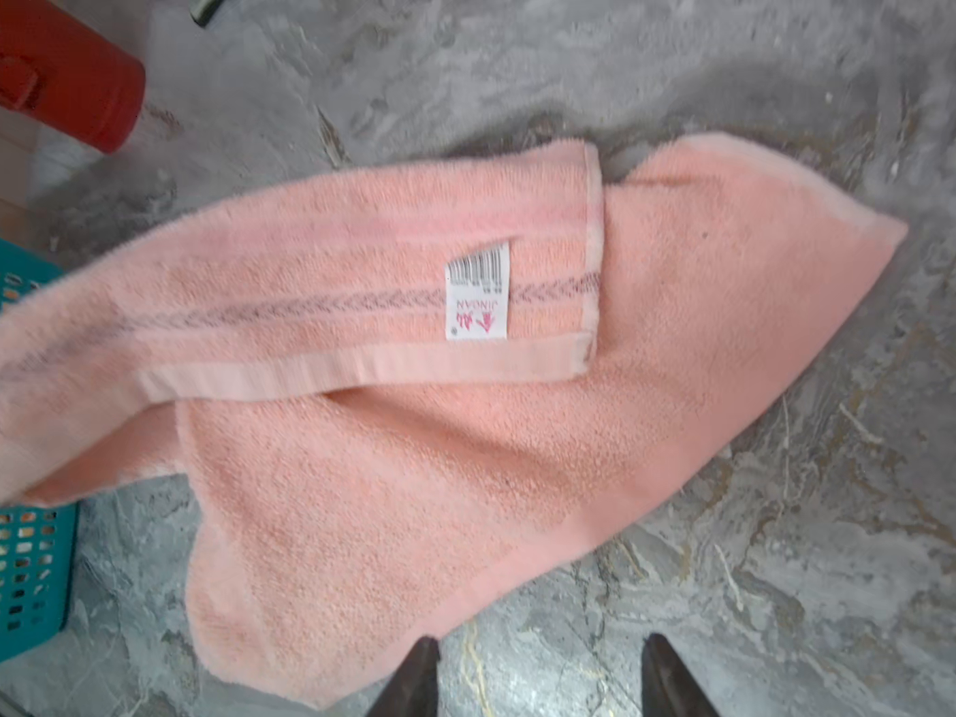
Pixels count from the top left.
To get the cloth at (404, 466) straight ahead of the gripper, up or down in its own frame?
down

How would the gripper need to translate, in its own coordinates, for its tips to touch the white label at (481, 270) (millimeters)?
22 mm left, then 47 mm up, then 130 mm forward

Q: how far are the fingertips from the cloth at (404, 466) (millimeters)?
116 mm

